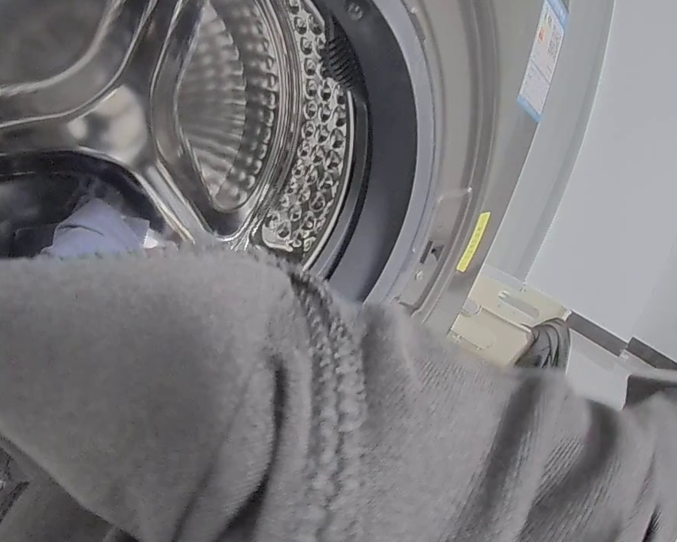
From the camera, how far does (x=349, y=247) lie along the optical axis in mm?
326

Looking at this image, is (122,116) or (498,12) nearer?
(498,12)

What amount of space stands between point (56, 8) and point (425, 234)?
1.374 ft

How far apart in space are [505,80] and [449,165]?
0.277 ft

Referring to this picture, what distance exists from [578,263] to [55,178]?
2.522 meters

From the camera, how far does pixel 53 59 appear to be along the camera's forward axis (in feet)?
0.959

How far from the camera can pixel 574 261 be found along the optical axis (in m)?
2.235

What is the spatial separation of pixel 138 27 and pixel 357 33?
0.270 m

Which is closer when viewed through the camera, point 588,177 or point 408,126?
point 408,126

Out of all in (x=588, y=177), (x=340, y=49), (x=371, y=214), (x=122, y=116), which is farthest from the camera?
(x=588, y=177)

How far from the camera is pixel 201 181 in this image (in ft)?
1.575

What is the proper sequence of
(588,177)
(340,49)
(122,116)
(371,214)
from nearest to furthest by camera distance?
(340,49) < (371,214) < (122,116) < (588,177)

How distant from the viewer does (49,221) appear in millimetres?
373

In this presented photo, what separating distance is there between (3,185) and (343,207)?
36.9 cm

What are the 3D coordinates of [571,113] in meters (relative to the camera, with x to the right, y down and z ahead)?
(1.264, -0.759, 1.920)

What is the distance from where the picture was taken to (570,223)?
2244 mm

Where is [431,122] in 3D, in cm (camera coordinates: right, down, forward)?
(6.4, -9.5, 25.4)

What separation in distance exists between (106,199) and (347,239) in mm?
291

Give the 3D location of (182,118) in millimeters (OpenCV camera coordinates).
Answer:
(-179, -178, 418)

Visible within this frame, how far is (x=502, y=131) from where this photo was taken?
0.321 meters

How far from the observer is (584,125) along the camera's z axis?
210.6cm

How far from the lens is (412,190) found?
0.909 feet

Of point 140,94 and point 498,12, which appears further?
point 140,94
